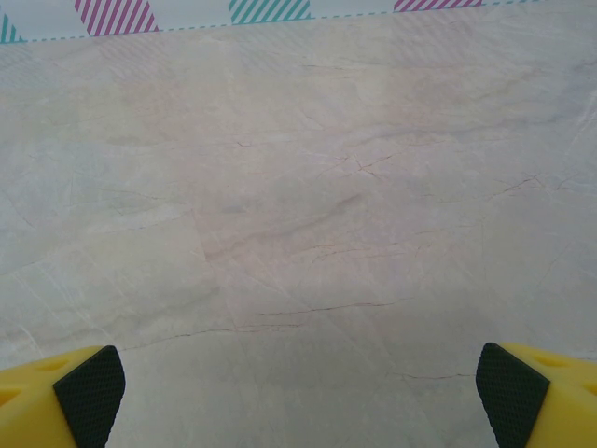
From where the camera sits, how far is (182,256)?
20.3 cm

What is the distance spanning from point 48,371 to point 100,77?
0.342 meters

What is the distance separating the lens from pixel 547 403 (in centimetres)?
6.8

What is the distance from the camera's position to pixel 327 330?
0.551 ft

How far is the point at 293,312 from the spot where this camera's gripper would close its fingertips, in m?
0.083

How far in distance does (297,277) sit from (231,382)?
58mm

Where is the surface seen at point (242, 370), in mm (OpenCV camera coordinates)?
(-23, 64, 161)

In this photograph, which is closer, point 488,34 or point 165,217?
point 165,217

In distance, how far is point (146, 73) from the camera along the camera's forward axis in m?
0.336

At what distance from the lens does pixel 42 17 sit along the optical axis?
0.405 meters

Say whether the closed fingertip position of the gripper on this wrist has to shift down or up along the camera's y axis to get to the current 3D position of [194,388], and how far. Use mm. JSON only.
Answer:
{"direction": "down", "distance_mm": 36}

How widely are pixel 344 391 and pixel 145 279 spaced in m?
0.117

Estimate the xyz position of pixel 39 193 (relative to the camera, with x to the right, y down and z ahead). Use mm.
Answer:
(-174, -22, 248)

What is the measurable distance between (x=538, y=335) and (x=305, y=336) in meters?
0.101

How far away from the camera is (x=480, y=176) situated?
21.5cm

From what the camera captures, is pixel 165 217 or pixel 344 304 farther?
pixel 165 217

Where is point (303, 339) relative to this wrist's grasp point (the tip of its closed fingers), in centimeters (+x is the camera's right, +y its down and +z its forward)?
(0.3, 1.7, 7.4)

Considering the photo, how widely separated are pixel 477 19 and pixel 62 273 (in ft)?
1.281

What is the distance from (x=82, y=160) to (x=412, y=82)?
0.255m

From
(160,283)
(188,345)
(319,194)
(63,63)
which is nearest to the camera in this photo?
(188,345)

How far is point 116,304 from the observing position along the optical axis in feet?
0.617

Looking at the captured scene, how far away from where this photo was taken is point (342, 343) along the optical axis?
164 mm

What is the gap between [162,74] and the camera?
1.087 ft

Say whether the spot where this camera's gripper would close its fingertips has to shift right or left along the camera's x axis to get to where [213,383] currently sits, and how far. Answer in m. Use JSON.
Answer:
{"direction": "left", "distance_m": 0.037}

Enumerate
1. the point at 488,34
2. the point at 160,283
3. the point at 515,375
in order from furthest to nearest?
the point at 488,34 > the point at 160,283 > the point at 515,375

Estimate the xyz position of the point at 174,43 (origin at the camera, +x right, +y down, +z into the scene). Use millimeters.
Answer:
(-120, -184, 367)

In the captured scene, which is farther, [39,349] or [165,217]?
[165,217]
